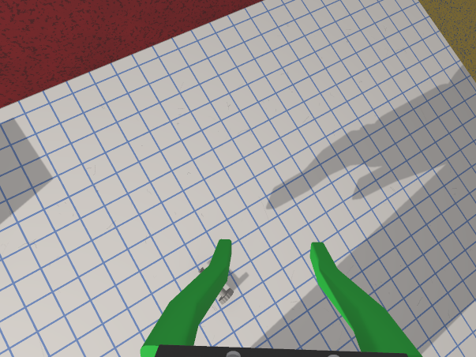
Distance from the claw tips to the bolt is estimated at 5.1 cm.
For the jaws to point directly at point (441, 105), the camera frame direction is up.
Judging by the wrist camera, the tool tip reaches alignment with point (236, 163) by moving up.
Depth aside, aligning with point (148, 39) needs a move of 17.7 cm to the left and 16.7 cm up.
For the fingertips to be even with point (148, 39), the arm must advance 31.2 cm.
The depth of point (236, 163) is 22.3 cm.
